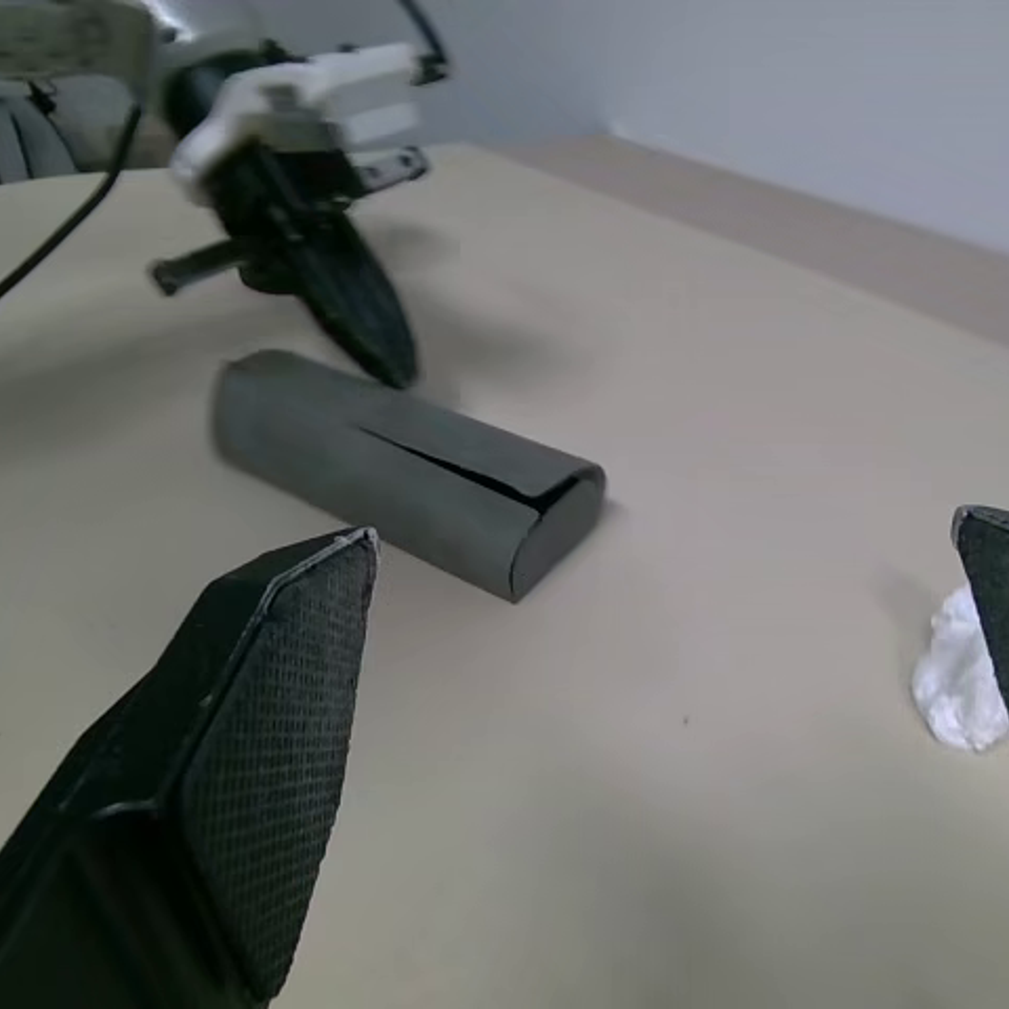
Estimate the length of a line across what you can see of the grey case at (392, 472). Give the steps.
Real size ≈ 15.5 cm
Edge pixels: (213, 407), (578, 541)
Apparent size = √((578 - 213)² + (541 - 407)²) = 389 px
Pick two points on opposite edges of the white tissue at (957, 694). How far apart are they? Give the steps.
Real size ≈ 4.2 cm
Edge pixels: (934, 618), (974, 749)
Apparent size = √((974 - 934)² + (749 - 618)²) = 137 px
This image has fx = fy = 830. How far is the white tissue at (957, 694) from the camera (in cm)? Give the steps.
Distance = focal length · real size / apparent size = 830 · 4.2 / 137 = 25.4 cm
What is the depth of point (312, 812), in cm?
7.5
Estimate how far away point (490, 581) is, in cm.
27.5
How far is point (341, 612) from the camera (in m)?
0.09
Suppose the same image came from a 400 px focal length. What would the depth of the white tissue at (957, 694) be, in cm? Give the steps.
Distance = focal length · real size / apparent size = 400 · 4.2 / 137 = 12.3 cm
